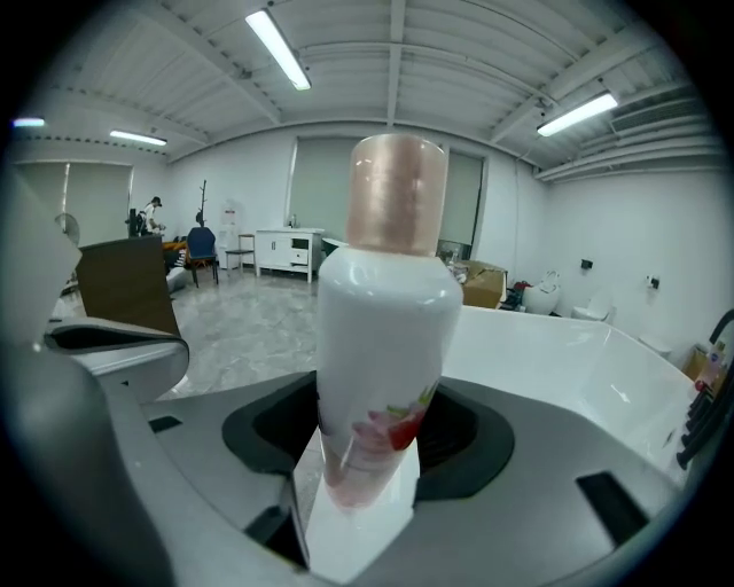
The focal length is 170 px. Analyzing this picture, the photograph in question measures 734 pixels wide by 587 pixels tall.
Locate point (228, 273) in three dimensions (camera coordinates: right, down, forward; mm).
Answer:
(-2428, -291, 2620)

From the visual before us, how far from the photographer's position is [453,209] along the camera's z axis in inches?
106.35

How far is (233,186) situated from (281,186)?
1171 mm

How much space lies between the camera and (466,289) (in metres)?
1.537

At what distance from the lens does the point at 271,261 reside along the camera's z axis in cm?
262.6

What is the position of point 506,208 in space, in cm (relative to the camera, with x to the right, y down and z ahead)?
(251.4, -146.2, 243.5)

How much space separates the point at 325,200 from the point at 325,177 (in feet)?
1.373

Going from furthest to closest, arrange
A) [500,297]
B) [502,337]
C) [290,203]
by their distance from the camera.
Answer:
1. [290,203]
2. [500,297]
3. [502,337]

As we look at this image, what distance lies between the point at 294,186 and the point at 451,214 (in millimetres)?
2854

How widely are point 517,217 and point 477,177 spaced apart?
40.93 inches

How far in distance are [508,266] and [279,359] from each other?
3.740 meters

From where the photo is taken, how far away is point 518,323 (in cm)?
53.6

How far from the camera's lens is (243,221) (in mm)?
2884

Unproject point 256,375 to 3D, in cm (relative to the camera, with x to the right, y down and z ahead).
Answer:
(-62.5, 49.1, 84.1)

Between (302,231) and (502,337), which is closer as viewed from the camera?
(502,337)

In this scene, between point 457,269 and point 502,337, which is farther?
point 457,269

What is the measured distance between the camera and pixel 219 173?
2629mm

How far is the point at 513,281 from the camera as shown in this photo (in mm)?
2742

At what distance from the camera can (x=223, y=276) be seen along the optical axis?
2391 mm

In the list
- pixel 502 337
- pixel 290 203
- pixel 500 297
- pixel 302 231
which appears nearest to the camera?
pixel 502 337

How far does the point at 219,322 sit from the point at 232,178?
3.256 m

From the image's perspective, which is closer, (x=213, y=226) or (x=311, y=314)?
(x=311, y=314)

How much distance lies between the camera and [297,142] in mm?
2512
